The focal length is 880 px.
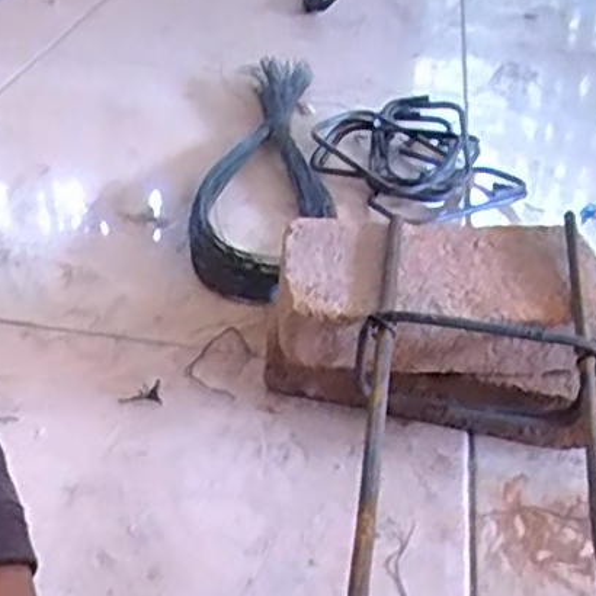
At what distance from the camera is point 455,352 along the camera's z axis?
523 millimetres

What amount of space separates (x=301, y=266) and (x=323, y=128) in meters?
0.314

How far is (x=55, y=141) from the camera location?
0.838 meters

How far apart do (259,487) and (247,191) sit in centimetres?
34.5

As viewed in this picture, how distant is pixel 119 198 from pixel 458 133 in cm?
31.7

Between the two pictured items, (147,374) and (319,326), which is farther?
(147,374)

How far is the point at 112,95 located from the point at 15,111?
10.3 centimetres

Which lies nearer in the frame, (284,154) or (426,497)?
(426,497)

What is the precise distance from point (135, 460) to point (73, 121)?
1.489 feet

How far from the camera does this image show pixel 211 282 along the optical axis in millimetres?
670

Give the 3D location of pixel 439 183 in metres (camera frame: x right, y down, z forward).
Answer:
(0.125, -0.101, 0.766)

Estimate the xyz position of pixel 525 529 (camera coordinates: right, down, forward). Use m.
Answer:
(0.134, 0.137, 0.517)

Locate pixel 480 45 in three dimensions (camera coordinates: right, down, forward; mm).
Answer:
(235, -326, 1111)

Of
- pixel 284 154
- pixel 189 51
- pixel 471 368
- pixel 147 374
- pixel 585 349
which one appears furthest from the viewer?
pixel 189 51

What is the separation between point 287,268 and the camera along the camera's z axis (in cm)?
53.0

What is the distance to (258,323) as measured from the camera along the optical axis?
63.9 cm

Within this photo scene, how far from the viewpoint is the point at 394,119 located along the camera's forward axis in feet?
2.731

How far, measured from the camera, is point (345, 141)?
0.851m

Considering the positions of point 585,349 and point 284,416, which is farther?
point 284,416

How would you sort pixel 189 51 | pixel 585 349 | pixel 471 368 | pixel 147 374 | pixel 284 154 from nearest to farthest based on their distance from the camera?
1. pixel 585 349
2. pixel 471 368
3. pixel 147 374
4. pixel 284 154
5. pixel 189 51

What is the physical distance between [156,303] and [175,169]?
0.197 meters

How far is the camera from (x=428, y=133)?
816mm

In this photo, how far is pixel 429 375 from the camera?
21.50 inches
